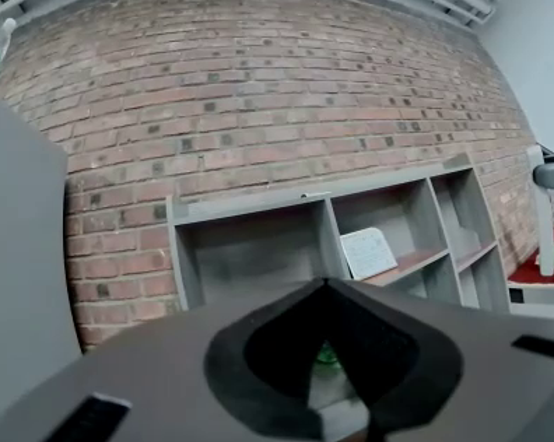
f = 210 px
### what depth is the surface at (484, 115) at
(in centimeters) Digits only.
73.5

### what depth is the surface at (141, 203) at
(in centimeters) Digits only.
53.7

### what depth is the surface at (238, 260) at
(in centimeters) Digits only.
53.2

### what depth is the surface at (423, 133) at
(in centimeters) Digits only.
65.5

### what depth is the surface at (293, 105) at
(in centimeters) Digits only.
60.9

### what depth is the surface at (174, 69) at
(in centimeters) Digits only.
58.2

